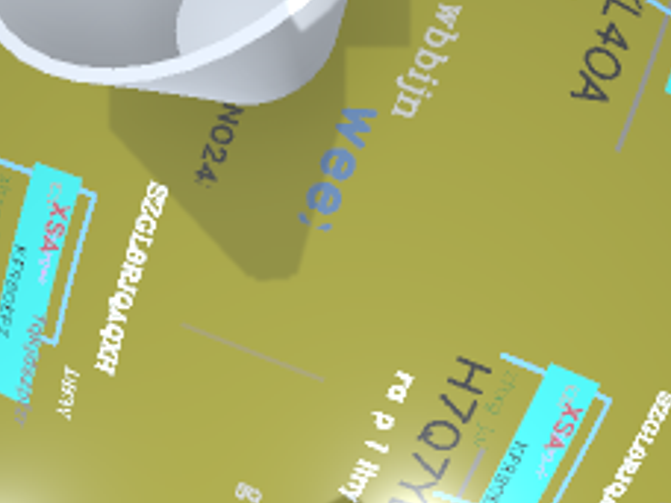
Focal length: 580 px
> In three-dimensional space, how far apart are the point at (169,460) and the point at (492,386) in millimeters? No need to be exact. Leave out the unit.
131
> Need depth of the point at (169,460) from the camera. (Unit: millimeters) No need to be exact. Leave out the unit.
214
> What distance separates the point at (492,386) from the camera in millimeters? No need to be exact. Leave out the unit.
205
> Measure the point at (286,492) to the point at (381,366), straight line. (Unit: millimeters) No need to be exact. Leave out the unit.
65
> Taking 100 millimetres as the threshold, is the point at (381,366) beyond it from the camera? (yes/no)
Yes.
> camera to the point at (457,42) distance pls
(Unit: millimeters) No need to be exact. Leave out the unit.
196
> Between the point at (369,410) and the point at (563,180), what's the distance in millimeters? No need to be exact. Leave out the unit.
111
